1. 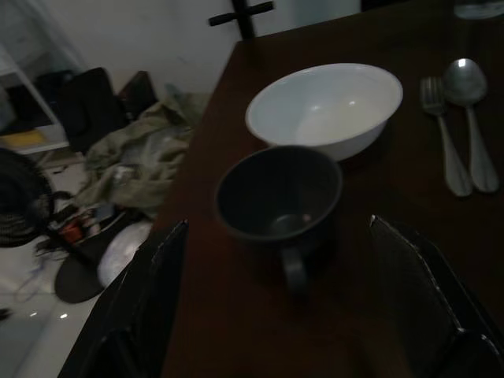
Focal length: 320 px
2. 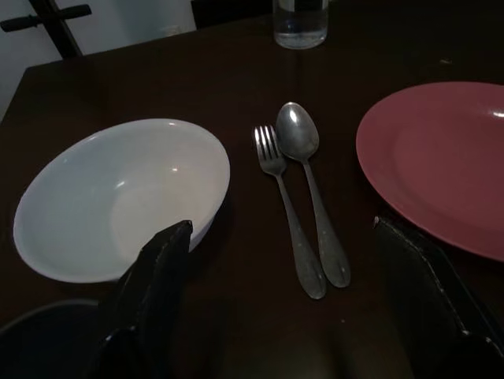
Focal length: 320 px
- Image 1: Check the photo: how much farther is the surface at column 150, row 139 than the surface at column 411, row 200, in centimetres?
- 84.7 cm.
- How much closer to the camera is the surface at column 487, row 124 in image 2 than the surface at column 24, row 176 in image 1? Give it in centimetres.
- 62.5 cm.
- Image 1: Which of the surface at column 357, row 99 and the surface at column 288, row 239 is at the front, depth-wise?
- The surface at column 288, row 239.
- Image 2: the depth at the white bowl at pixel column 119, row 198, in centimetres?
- 29.6 cm.
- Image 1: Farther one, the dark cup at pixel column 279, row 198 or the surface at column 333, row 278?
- The dark cup at pixel column 279, row 198.
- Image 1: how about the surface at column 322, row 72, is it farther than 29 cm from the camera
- Yes.
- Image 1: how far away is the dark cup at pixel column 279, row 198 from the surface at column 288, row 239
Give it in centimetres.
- 7.6 cm.
